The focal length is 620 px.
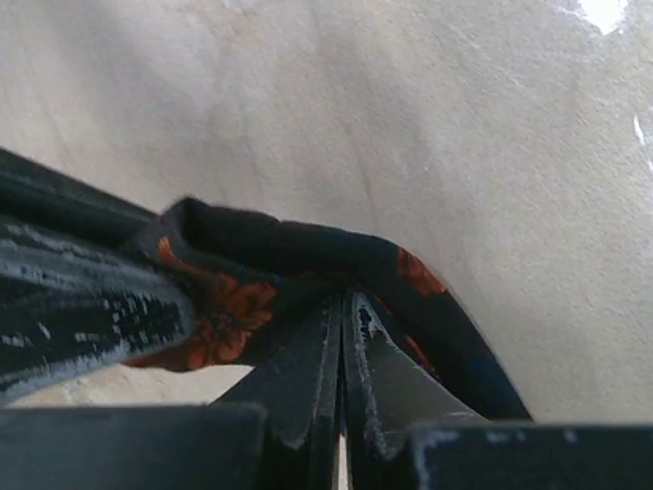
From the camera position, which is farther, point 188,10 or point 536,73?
point 188,10

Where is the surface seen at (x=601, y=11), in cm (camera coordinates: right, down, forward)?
(6.5, -5.5, 14.2)

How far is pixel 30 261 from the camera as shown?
0.087 m

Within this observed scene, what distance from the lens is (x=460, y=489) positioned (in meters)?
0.031

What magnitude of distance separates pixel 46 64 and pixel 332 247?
0.439 ft

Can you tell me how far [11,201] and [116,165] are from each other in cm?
11.6

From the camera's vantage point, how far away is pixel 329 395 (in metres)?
0.087

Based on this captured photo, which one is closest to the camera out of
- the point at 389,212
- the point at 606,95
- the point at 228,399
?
the point at 228,399

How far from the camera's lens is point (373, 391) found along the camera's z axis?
0.288 feet

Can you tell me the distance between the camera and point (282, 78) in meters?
0.176

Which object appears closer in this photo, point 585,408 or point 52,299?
point 52,299

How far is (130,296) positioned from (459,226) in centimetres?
9.3

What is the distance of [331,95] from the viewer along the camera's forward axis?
0.559ft

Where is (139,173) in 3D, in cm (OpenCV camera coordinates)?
(-5.9, -2.3, 19.9)

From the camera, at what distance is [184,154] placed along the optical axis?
0.629 ft

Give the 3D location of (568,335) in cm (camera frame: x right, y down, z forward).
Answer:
(6.1, 2.3, 15.5)

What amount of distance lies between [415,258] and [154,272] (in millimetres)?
76

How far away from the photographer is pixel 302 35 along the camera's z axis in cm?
17.1

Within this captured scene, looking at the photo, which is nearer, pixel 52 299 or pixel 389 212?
pixel 52 299

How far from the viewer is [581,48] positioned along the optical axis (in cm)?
14.5

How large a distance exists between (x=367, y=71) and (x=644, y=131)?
0.232 feet

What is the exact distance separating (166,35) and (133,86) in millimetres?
20

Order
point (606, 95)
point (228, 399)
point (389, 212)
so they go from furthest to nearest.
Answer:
1. point (389, 212)
2. point (606, 95)
3. point (228, 399)
